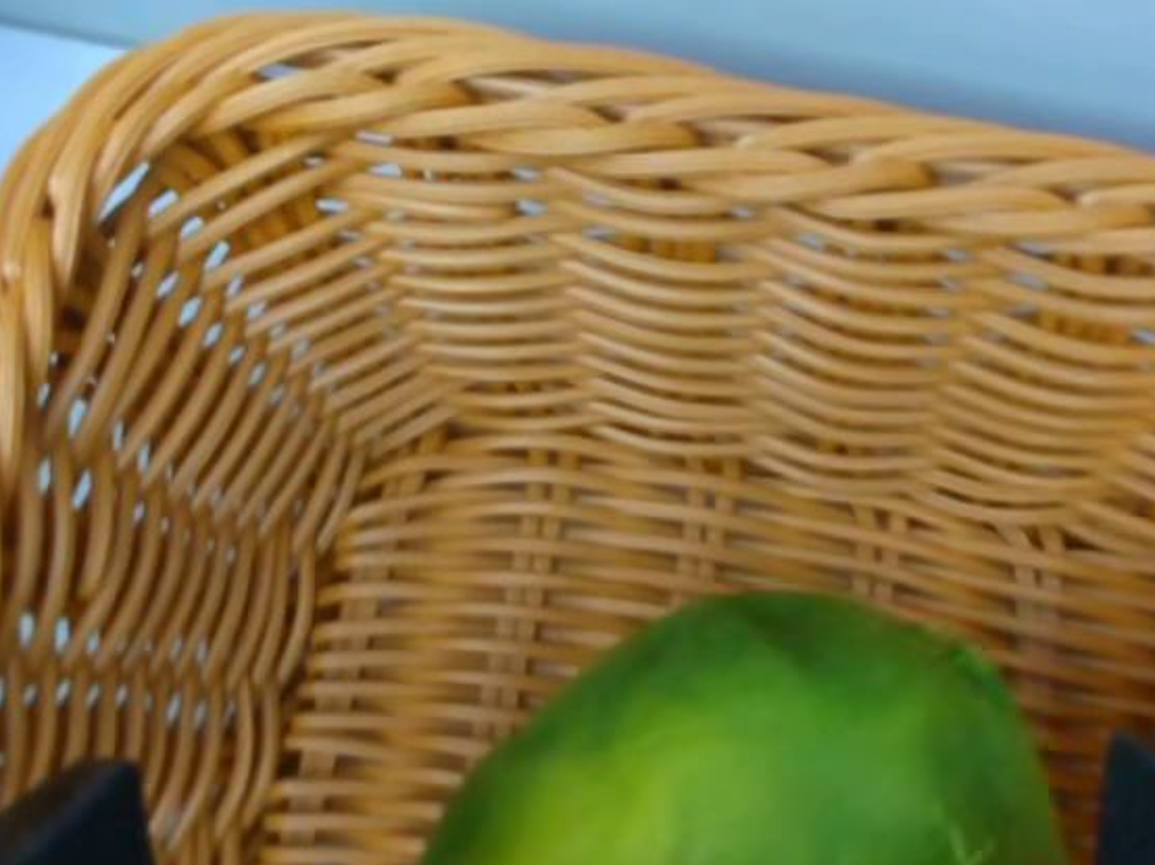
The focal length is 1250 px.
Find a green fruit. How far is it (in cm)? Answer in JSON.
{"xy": [749, 799], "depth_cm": 12.3}
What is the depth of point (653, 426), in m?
0.18
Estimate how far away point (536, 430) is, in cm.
19.1
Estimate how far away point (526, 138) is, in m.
0.14
